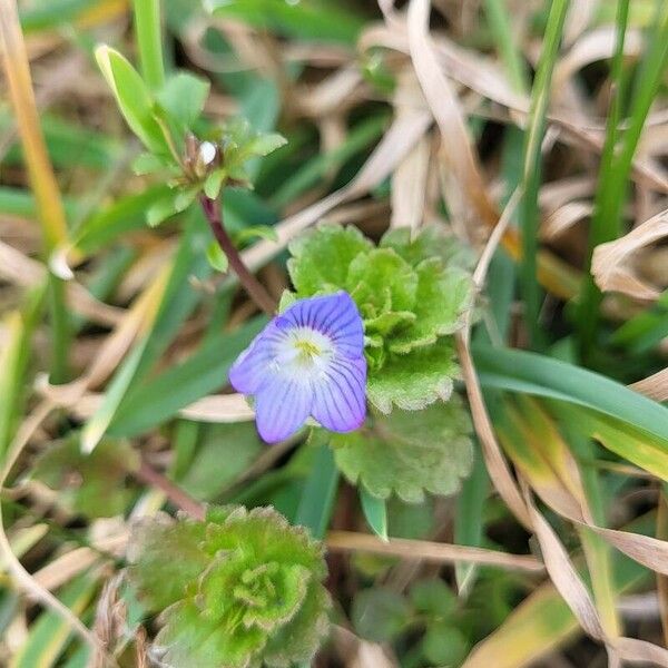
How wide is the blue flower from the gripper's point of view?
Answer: approximately 0.9 cm
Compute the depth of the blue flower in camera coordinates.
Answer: approximately 10.9 cm
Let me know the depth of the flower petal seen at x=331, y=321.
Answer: approximately 10.4 cm
